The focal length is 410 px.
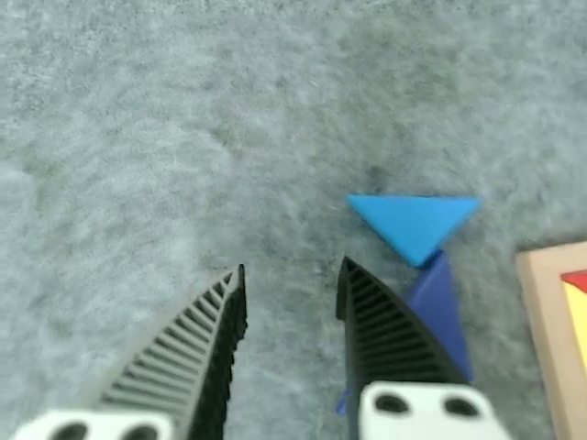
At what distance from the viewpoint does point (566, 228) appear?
15.6 cm

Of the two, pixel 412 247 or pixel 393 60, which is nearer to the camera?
pixel 412 247

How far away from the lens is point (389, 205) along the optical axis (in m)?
0.147

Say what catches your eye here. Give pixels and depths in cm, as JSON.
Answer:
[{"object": "light blue triangle", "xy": [414, 220], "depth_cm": 14.7}]

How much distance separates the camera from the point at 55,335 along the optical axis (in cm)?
14.8

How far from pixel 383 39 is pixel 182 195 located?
0.332 ft

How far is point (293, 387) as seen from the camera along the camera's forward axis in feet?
0.479

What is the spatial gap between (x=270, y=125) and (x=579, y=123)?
0.397 ft

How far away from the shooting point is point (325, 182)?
15.7 centimetres

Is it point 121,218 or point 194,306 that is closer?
point 194,306

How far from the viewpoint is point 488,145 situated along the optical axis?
161mm

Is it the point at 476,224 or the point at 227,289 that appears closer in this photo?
the point at 227,289

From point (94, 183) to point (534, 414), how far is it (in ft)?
0.591

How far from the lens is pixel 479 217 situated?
0.156 meters

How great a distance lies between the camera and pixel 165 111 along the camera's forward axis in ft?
0.532

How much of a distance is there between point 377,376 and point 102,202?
0.393 feet

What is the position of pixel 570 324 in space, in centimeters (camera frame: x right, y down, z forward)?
(9.6, 3.5, 14.4)

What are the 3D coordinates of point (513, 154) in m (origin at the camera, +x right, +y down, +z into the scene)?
(0.085, -0.026, 0.160)
